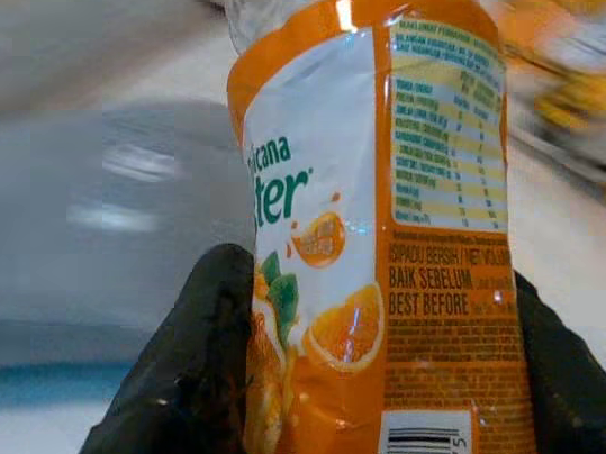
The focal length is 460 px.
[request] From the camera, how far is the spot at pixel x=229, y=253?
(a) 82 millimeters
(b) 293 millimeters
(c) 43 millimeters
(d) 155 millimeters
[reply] (a)
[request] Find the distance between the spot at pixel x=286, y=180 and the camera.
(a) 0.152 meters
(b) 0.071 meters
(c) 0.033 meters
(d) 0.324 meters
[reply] (b)
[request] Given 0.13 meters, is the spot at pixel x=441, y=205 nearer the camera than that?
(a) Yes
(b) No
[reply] (a)
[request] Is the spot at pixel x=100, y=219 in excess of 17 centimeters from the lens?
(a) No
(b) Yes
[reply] (b)
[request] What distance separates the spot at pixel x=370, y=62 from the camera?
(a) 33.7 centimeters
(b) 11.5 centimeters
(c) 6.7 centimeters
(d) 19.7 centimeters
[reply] (c)
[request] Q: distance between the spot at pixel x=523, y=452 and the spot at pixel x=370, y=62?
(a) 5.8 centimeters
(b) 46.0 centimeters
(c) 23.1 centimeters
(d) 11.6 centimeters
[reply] (a)
